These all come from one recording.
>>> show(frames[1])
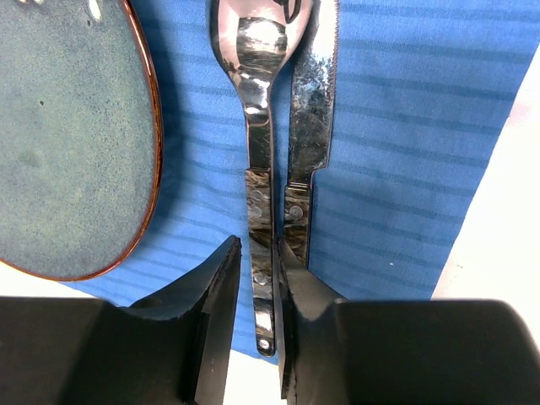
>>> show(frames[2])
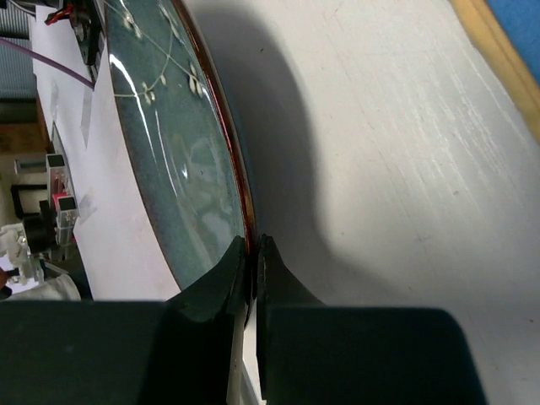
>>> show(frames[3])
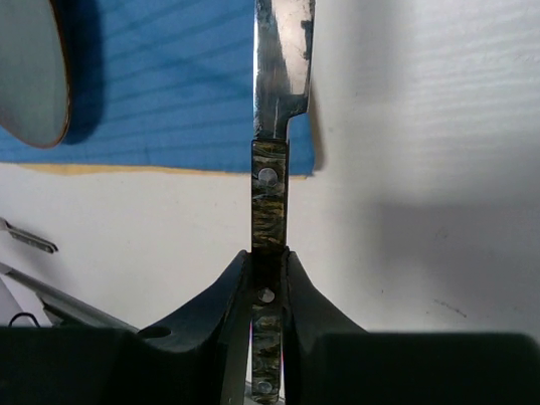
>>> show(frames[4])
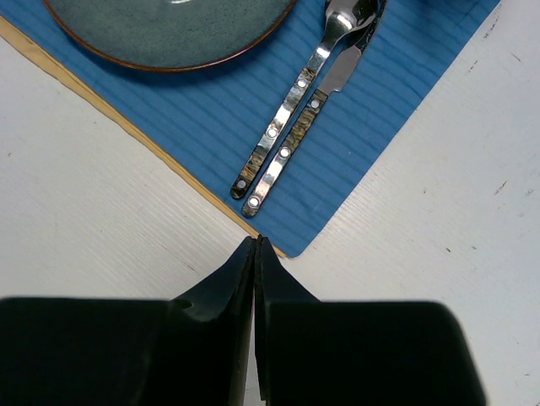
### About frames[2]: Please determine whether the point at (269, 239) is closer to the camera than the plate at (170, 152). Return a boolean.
True

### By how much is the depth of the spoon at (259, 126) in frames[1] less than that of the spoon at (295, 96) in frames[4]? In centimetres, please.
12.4 centimeters

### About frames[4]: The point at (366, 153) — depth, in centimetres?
Approx. 26.3 centimeters

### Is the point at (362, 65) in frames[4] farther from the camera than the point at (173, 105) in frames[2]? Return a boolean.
True

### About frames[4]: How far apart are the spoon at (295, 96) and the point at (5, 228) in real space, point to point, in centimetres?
Approx. 25.3 centimeters

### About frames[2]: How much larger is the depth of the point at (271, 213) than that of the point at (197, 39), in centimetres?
Approx. 5.2 centimeters

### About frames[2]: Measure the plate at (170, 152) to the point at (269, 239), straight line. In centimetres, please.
Approx. 12.5 centimeters

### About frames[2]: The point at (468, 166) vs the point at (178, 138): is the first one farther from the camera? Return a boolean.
False

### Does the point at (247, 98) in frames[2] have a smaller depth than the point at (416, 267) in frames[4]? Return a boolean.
True

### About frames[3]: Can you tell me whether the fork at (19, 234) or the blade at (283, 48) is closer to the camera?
The blade

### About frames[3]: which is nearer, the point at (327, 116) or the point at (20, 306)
The point at (327, 116)

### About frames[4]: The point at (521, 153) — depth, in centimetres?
Approx. 27.4 centimeters

